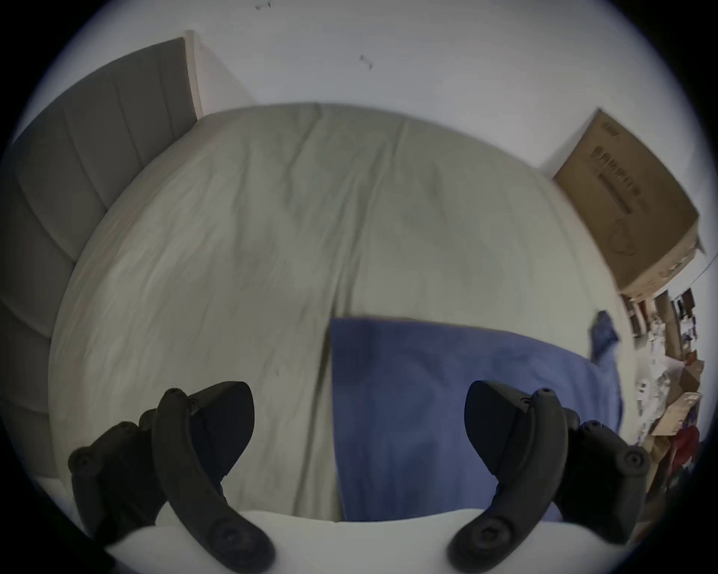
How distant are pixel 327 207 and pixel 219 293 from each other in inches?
6.42

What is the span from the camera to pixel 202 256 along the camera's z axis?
20.1cm

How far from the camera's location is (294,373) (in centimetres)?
16.1

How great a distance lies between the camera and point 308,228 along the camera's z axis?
0.771ft

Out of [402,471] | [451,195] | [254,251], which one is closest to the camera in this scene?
[402,471]

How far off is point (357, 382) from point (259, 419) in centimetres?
8.7

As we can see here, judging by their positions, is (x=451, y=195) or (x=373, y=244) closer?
(x=373, y=244)

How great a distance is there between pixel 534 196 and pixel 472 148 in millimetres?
227

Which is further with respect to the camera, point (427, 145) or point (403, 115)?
point (403, 115)

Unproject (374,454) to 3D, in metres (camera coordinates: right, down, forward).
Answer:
(0.012, 0.133, 0.135)

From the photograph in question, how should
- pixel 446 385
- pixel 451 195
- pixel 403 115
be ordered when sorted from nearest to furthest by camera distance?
pixel 446 385
pixel 451 195
pixel 403 115

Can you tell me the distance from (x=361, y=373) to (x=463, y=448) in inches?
4.75

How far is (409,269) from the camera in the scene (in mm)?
226

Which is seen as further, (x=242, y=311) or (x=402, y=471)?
(x=242, y=311)

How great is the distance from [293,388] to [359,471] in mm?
87

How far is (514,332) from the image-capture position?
206 mm

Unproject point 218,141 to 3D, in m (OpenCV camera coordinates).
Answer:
(-0.321, -0.333, 0.338)

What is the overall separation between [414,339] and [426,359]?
21 mm

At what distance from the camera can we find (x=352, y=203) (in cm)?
26.5

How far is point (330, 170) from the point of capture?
30.0 centimetres

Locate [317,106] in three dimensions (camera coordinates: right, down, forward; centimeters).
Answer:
(-12.7, -55.4, 48.4)

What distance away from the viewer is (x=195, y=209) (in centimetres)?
23.4

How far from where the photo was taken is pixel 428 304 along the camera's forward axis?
20.8 cm
